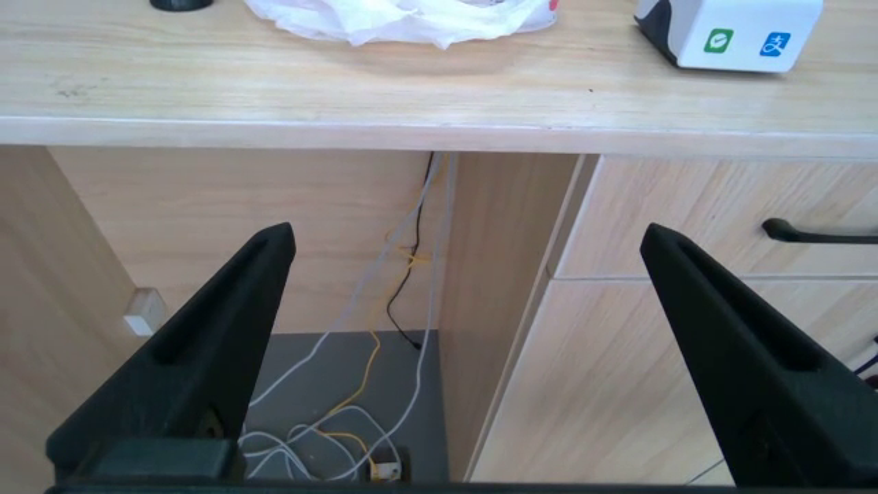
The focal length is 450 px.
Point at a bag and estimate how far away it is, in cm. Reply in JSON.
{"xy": [441, 22], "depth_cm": 30.8}
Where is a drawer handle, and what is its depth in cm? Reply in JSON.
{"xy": [778, 228], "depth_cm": 35.9}
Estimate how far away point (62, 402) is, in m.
0.85
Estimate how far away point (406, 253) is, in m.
1.02
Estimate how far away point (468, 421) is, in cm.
75.9
